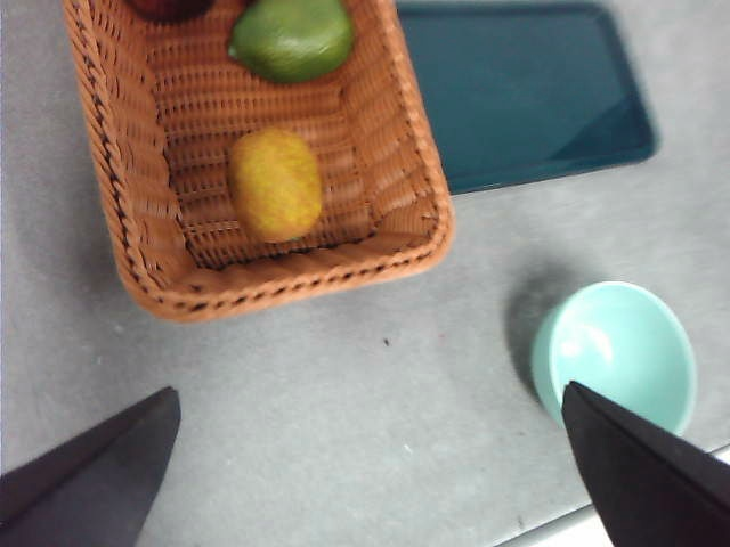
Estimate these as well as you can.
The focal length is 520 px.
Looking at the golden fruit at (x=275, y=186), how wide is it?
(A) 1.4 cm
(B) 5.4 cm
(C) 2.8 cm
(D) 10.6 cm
(B)
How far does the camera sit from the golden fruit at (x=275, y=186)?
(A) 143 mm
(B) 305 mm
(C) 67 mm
(B)
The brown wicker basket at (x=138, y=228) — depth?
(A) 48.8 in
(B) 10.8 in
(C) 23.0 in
(B)
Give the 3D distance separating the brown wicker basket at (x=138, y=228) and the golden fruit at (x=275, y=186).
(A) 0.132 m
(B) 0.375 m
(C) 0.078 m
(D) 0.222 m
(C)
